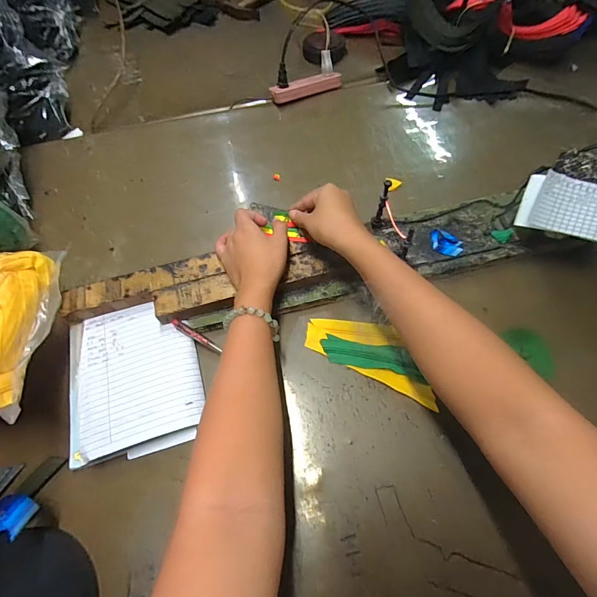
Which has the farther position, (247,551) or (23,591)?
(23,591)

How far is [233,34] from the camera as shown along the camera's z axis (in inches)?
33.59

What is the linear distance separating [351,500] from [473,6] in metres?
0.98

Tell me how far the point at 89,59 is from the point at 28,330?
986 mm

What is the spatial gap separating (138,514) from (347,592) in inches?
8.84

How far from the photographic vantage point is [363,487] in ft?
1.17

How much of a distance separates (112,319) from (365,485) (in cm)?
36.2

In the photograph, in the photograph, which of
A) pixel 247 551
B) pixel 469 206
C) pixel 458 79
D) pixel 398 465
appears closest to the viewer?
pixel 247 551

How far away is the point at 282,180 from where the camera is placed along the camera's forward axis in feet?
1.93

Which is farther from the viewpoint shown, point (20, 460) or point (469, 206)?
point (469, 206)

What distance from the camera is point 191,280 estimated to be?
437mm

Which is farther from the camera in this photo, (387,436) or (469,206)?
(469,206)

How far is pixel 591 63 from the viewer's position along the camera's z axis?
0.70 meters

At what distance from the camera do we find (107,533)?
0.35 meters

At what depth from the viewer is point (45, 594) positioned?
314 millimetres

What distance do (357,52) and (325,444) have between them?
2.842ft

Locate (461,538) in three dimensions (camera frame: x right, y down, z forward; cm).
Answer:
(15.7, 23.1, 33.0)

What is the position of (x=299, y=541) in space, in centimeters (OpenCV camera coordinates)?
(0.1, 23.8, 33.6)

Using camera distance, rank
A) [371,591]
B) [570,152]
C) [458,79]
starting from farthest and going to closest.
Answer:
[458,79] → [570,152] → [371,591]

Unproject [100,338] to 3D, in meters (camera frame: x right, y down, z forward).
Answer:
(-0.248, 0.051, 0.430)

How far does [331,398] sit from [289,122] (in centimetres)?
53.3

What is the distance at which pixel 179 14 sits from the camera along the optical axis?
872 mm

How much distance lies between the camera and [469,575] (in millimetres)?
314
